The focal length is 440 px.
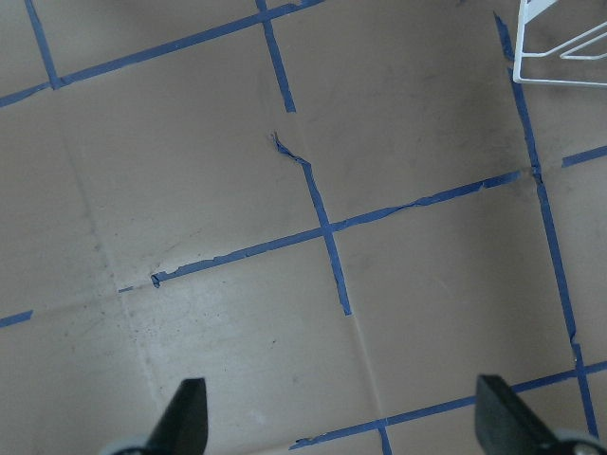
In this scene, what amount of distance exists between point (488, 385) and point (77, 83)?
504mm

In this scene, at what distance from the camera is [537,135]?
47.0 cm

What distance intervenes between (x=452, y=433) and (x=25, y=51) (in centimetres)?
64.8

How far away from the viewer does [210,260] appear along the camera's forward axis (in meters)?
0.497

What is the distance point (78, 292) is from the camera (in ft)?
1.658

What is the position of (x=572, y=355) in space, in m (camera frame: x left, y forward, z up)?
(-0.301, 0.498, -0.150)

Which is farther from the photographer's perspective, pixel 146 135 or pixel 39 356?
pixel 39 356

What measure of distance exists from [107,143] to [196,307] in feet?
0.683

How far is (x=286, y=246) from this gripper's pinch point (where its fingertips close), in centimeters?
33.7

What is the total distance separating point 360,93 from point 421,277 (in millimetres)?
213

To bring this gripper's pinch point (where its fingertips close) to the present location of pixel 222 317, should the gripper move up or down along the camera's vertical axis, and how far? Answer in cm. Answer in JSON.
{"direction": "down", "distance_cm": 4.6}

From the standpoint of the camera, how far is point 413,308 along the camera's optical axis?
1.630 ft

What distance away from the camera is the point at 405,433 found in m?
0.515

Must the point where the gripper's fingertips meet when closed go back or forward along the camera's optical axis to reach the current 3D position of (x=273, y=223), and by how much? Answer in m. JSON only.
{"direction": "forward", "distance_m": 0.330}

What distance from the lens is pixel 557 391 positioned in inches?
19.84

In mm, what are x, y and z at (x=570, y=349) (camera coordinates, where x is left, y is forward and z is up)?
(-298, 498, -142)

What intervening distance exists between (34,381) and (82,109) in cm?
32.6

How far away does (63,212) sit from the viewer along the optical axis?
495 millimetres

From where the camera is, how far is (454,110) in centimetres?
47.0

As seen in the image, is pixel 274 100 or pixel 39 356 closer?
pixel 274 100

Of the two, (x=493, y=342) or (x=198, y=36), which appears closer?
(x=198, y=36)

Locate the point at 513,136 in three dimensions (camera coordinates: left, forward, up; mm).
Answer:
(-220, 471, 96)

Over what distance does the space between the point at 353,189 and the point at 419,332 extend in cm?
18.0

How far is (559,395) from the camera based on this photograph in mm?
505

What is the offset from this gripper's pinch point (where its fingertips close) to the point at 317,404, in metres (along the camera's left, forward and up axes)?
(0.001, 0.354, -0.151)
